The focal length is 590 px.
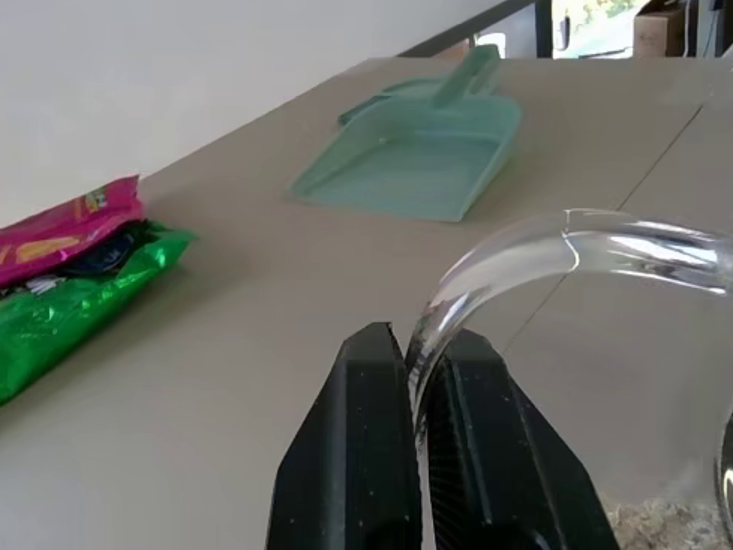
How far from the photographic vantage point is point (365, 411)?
0.07 meters

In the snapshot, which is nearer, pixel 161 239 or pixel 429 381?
pixel 429 381

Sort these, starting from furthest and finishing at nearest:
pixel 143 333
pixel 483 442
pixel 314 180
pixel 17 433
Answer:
pixel 314 180, pixel 143 333, pixel 17 433, pixel 483 442

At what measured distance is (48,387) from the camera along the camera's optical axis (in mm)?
304

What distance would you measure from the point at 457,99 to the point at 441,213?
13.8 centimetres

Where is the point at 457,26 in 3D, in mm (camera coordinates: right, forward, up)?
(158, 1039, 433)

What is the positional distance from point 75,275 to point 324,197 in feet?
0.58

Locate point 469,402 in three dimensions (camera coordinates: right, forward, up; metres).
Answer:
(0.012, 0.071, -0.015)

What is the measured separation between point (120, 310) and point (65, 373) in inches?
2.23

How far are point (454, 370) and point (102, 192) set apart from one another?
43.2 centimetres

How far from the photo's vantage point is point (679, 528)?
164 mm

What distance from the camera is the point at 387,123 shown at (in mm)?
488

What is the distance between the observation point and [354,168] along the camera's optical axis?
1.511 feet

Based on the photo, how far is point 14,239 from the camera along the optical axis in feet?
1.25

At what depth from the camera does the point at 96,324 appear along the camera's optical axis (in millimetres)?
330

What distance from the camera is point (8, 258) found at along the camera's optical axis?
35.0 cm

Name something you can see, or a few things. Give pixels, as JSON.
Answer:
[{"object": "teal dustpan", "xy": [418, 153]}]

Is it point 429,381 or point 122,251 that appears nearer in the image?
point 429,381
